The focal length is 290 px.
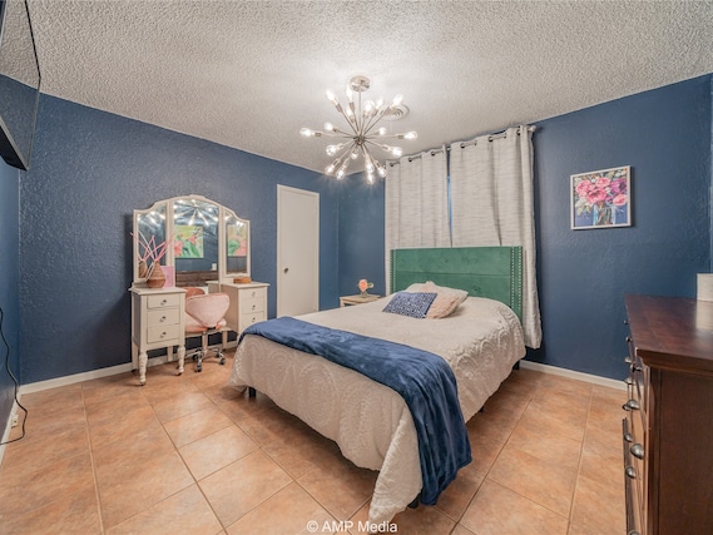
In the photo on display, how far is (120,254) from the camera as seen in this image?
2.93 metres

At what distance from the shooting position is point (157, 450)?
174cm

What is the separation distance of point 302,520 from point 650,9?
3248 mm

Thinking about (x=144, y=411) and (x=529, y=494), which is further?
(x=144, y=411)

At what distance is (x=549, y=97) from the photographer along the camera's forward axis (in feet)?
8.41

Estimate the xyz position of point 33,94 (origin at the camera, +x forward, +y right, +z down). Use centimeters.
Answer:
(156, -177, -94)

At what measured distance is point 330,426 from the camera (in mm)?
1658

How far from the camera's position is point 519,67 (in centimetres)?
216

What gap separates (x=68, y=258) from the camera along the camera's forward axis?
264cm

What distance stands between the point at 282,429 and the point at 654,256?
3270 mm

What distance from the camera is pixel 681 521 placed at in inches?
27.4

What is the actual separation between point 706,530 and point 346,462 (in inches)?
55.4

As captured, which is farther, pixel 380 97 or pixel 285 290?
pixel 285 290

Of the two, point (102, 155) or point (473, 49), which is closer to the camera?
point (473, 49)

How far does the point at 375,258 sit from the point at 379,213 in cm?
69

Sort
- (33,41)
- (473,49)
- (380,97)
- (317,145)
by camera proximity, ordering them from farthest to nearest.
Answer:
(317,145) → (380,97) → (473,49) → (33,41)

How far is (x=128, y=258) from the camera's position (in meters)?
2.98

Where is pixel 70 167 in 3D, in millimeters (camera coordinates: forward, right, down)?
(2628, -2632, -923)

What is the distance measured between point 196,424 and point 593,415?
2870 mm

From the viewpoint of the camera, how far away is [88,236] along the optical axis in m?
2.74

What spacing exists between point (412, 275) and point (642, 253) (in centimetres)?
214

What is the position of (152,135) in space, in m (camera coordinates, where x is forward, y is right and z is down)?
(3.07, -2.19, -1.41)

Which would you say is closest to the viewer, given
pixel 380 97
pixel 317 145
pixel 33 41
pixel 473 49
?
pixel 33 41
